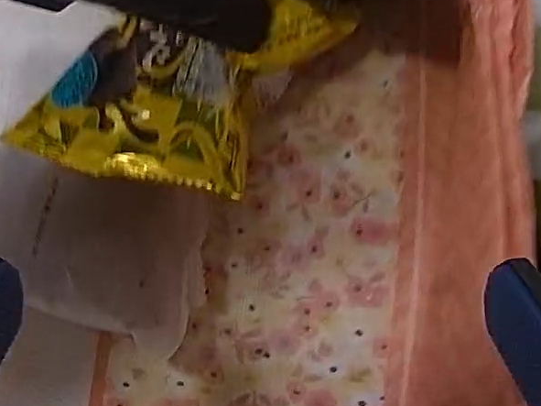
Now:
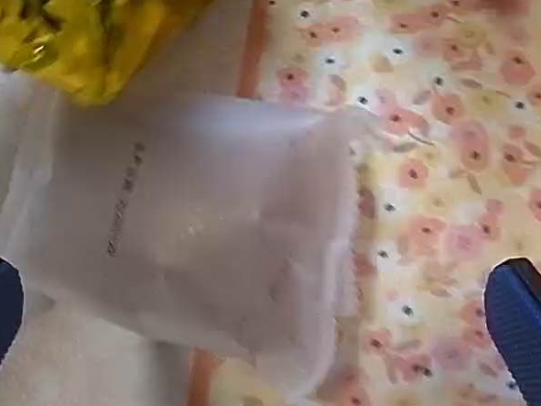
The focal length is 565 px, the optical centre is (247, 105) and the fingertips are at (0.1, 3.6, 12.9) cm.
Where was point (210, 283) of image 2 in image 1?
[102, 280]
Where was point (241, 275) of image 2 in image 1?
[123, 275]
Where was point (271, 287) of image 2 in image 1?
[142, 283]
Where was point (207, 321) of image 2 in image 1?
[99, 307]
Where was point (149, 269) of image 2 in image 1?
[61, 269]
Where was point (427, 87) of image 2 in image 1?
[275, 141]
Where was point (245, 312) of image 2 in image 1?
[125, 301]
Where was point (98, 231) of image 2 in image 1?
[27, 240]
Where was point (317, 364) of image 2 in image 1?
[176, 342]
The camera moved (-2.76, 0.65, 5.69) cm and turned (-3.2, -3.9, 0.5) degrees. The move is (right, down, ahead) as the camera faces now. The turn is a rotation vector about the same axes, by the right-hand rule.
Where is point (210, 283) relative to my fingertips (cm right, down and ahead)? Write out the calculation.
Match in image 1: (102, 280)
Lens distortion: too large to triangulate
Depth by eye ≈ 13.4 cm
Right of the camera ≈ -0.9 cm
Down from the camera ≈ 4.4 cm
From the fingertips = (right, down, depth) − fingertips = (-0.9, 4.4, 13.4) − (0.1, 3.6, 12.9) = (-1.0, 0.8, 0.5) cm
Between the fingers? yes
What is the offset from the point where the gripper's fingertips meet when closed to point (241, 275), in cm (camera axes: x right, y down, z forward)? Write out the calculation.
Match in image 1: (123, 275)
Lens distortion: too large to triangulate
Depth by eye ≈ 13.4 cm
Right of the camera = (x − centre x) × depth / focal length = (241 − 247) × 13.4 / 565 = -0.1 cm
Down from the camera = (y − centre y) × depth / focal length = (275 − 105) × 13.4 / 565 = 4.0 cm
From the fingertips = (right, down, depth) − fingertips = (-0.1, 4.0, 13.4) − (0.1, 3.6, 12.9) = (-0.2, 0.4, 0.5) cm
Between the fingers? yes
